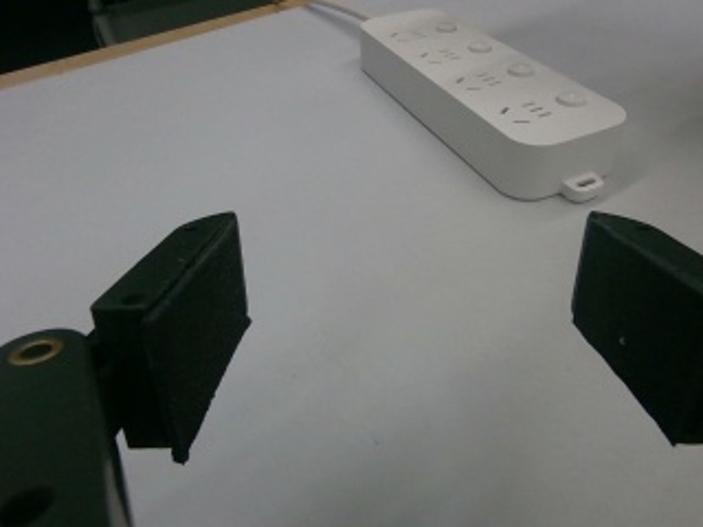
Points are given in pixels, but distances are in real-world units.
Measured point to point, pixel (297, 229) and pixel (53, 148) are 19cm apart.
Checking pixel (297, 229) against pixel (600, 77), the one with less depth is pixel (297, 229).
distance from pixel (600, 77) to pixel (370, 42) is roughly 17cm
A string stretched from pixel (570, 170) to pixel (508, 326) would measure 10cm.
Of the two, pixel (370, 42) and pixel (273, 159), the one nearest the camera is pixel (273, 159).
Judging by eye, pixel (570, 170) is 23cm from the camera.
